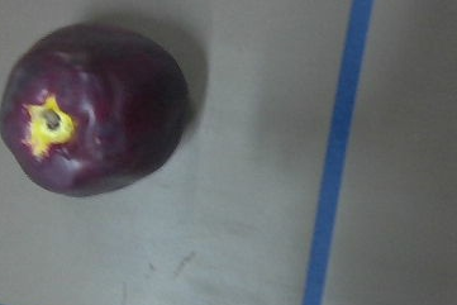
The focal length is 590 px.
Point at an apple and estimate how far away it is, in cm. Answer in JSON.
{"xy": [95, 101], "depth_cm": 22.5}
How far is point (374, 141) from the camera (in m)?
0.291
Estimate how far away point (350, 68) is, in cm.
28.5
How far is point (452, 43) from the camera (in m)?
0.279
